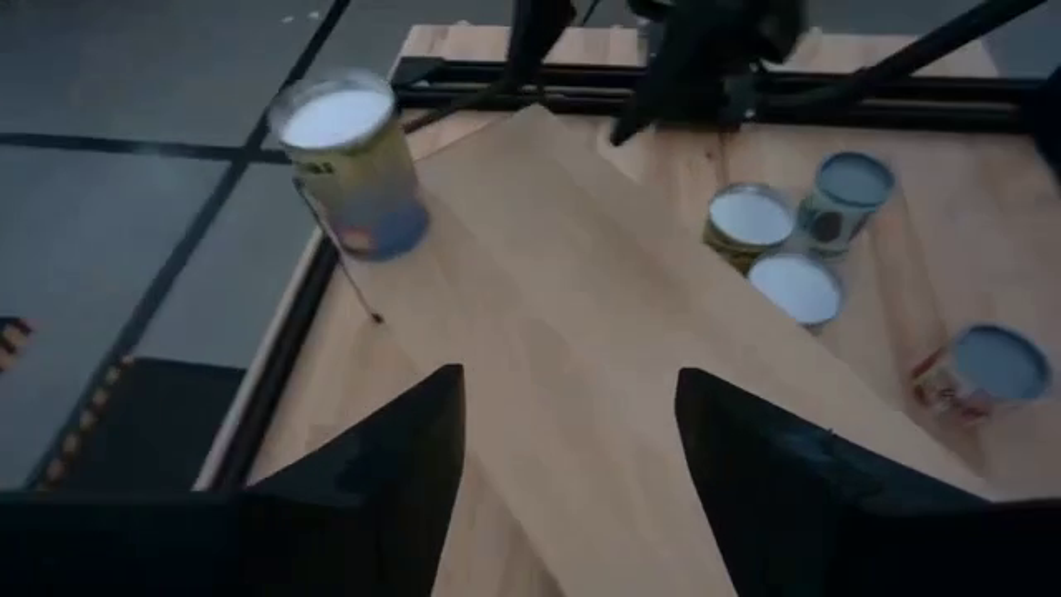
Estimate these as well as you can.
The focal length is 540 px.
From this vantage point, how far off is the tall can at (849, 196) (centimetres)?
I'd say 45.0 cm.
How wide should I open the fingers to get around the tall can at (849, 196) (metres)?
It measures about 0.054 m.
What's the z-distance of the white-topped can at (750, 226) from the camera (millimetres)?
It's roughly 417 mm from the lens.
